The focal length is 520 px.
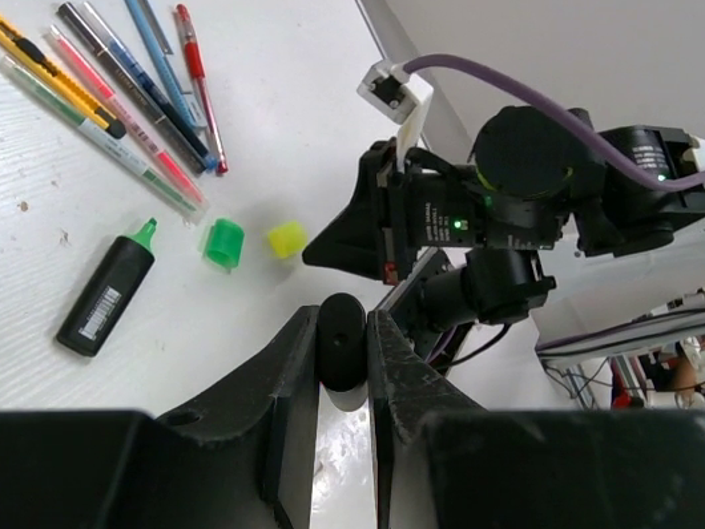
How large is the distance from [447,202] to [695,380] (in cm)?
135.3

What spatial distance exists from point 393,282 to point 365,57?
1.402 feet

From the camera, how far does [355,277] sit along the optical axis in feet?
1.763

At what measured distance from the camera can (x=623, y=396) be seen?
104.9cm

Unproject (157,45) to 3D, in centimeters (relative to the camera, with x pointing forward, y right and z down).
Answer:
(40.5, -15.2, -17.0)

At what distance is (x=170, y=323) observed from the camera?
35.1 cm

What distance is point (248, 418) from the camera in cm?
7.4

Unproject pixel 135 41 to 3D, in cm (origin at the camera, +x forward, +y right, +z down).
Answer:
(39.7, -16.6, -17.0)

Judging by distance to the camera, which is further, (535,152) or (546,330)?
(546,330)

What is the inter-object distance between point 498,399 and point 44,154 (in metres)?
0.604

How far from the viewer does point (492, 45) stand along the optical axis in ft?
2.524

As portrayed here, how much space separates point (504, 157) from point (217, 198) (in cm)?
23.0

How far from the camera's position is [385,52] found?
0.782m

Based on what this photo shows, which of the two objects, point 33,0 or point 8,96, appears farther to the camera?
point 33,0

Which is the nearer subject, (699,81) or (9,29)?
(9,29)

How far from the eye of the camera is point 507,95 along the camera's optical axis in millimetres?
786

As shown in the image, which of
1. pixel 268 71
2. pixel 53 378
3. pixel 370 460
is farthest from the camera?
pixel 268 71

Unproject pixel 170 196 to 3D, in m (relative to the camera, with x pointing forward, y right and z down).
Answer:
(0.380, -0.132, -0.050)

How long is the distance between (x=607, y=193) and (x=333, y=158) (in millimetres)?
312

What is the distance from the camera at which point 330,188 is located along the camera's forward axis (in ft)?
1.797

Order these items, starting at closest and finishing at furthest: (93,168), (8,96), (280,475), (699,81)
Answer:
(280,475) → (8,96) → (93,168) → (699,81)

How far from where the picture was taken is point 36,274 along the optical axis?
0.960 feet

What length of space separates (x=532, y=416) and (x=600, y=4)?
82.9 centimetres
